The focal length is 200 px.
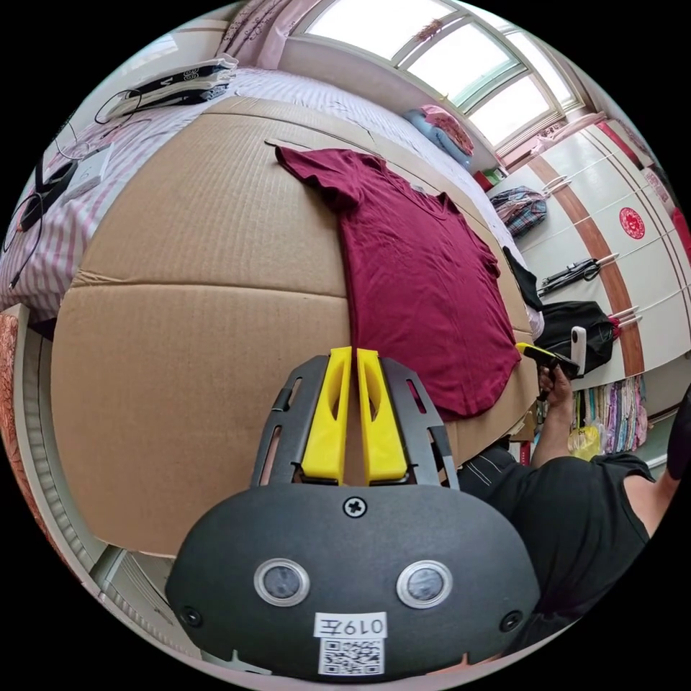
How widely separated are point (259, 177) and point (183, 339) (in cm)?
28.2

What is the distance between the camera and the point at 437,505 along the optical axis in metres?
0.044

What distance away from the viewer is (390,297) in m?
0.293

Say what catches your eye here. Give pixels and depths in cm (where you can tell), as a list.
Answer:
- wardrobe (612, 245)
- maroon t-shirt (417, 273): 34.3 cm
- big cardboard sheet (201, 288): 17.4 cm

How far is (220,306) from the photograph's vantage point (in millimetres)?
181

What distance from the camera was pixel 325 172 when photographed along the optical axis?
0.303 meters

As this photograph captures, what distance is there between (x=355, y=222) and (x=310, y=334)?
8.51 inches

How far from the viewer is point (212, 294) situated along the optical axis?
0.179 meters

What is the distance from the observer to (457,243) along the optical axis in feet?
1.593

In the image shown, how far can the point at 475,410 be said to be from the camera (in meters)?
0.349

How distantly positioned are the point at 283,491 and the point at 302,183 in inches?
15.90

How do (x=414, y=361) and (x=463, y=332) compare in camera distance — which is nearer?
(x=414, y=361)

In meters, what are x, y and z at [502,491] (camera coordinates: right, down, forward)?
(0.310, 0.280, 0.273)

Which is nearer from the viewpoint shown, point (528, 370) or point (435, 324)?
point (435, 324)

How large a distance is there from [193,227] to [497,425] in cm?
69.1

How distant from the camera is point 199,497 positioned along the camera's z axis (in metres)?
0.131

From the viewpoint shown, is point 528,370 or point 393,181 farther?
point 528,370

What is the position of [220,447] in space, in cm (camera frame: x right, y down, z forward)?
(-11.8, 8.9, 15.5)
